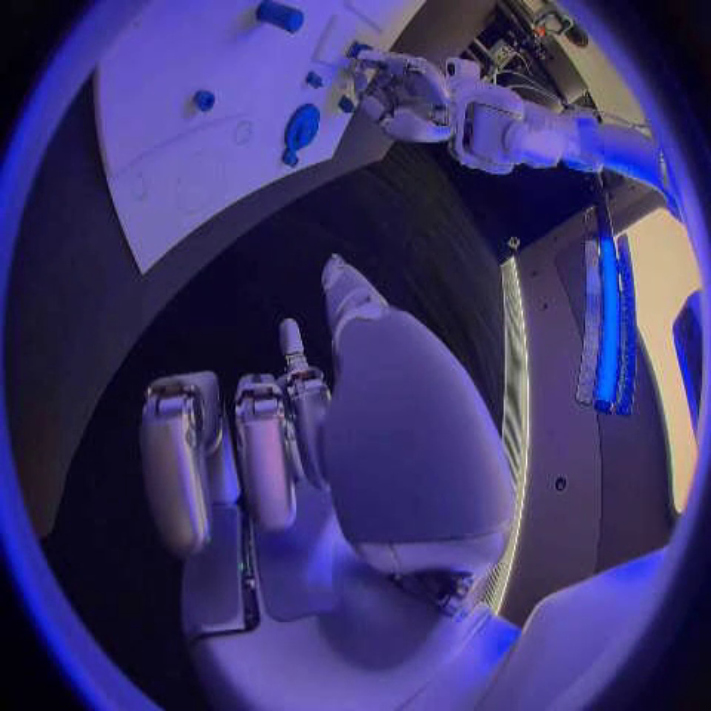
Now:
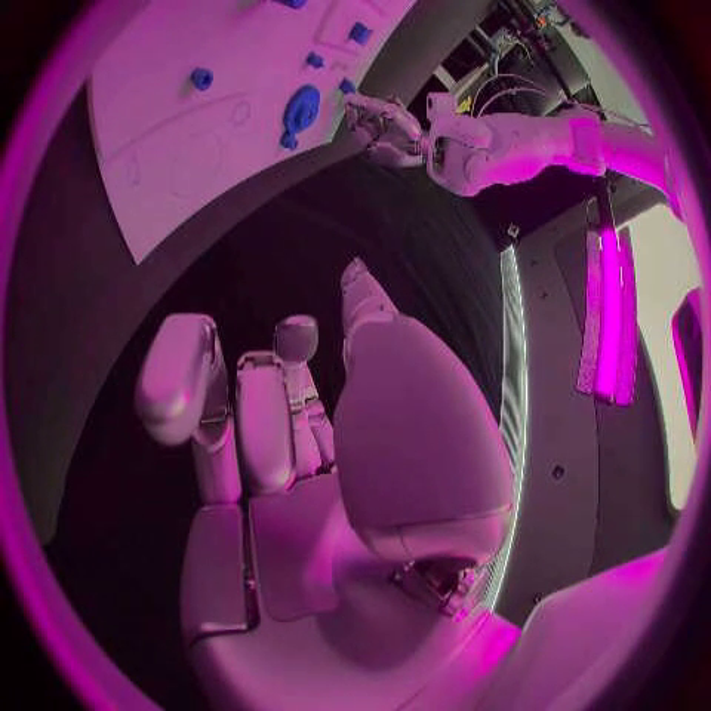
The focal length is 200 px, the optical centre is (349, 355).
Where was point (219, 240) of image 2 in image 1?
[223, 253]
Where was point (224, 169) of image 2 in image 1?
[227, 185]
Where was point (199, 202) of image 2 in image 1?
[203, 216]
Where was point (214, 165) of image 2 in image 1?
[217, 181]
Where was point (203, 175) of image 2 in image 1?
[207, 191]
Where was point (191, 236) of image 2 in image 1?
[195, 248]
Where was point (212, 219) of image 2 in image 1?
[216, 233]
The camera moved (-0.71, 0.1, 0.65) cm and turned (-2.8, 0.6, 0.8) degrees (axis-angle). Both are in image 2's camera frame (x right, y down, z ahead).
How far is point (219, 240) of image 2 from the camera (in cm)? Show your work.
In image 1: (223, 253)
Lens distortion: too large to triangulate
Estimated depth ≈ 27.8 cm
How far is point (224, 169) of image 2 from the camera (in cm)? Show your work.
In image 1: (227, 185)
Lens distortion: too large to triangulate
Estimated depth ≈ 17.4 cm
